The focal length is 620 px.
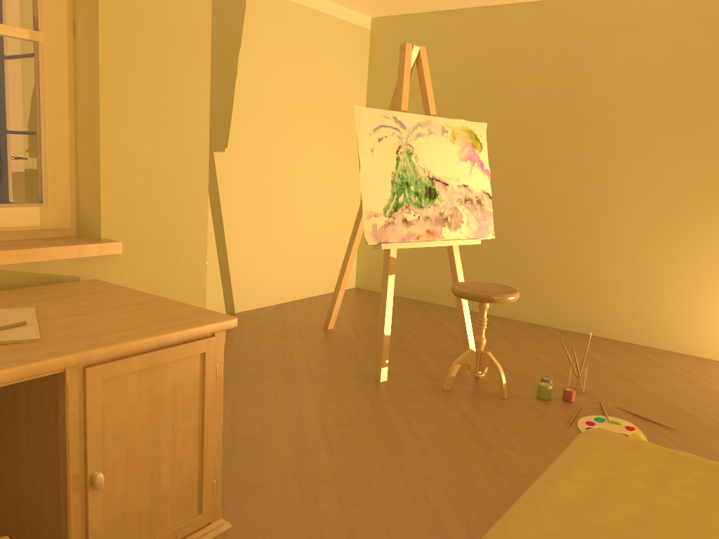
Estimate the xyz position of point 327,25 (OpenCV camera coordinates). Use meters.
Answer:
(-0.25, -1.95, 4.97)

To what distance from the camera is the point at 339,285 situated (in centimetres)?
418

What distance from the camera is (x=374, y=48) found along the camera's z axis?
543 cm

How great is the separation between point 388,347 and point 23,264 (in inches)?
76.5

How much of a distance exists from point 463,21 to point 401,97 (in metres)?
1.88

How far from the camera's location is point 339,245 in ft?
18.1

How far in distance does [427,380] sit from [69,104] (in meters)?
2.21

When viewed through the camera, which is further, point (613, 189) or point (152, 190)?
point (613, 189)

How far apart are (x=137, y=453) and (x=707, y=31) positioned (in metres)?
4.19

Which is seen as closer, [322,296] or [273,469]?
[273,469]

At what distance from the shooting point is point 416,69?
5.21 m

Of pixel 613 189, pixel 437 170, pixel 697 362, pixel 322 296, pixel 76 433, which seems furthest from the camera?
pixel 322 296

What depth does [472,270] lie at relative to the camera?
510 cm

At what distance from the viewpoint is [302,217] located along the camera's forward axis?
199 inches

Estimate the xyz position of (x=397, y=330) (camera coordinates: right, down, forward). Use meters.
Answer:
(0.27, 0.43, 4.41)

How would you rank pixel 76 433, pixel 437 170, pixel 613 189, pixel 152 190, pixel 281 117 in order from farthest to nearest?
pixel 281 117 → pixel 613 189 → pixel 437 170 → pixel 152 190 → pixel 76 433

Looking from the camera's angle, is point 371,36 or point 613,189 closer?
point 613,189

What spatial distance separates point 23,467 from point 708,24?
174 inches

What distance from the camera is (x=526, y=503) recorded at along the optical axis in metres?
1.40

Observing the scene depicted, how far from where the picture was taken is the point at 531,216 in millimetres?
4765

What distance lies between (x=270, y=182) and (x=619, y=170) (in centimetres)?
252

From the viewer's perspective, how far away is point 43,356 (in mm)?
1280

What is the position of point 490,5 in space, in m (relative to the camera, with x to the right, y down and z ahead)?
(1.01, -2.03, 4.79)
